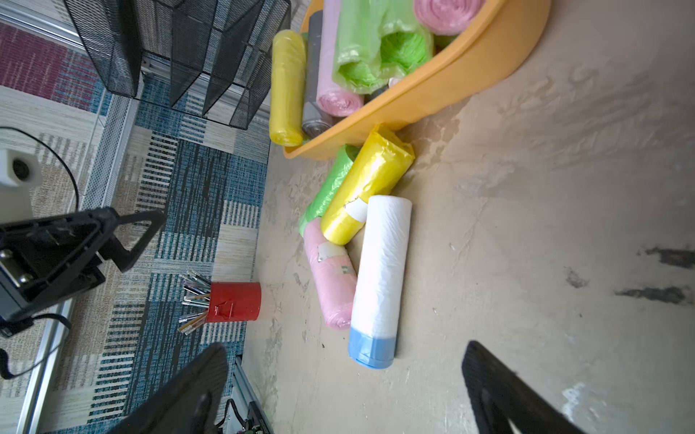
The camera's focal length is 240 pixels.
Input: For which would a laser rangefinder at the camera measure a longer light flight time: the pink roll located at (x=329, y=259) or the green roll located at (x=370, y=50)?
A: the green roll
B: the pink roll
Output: B
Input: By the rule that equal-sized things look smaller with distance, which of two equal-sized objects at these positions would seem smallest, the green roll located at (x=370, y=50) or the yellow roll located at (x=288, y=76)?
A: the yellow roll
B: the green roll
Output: A
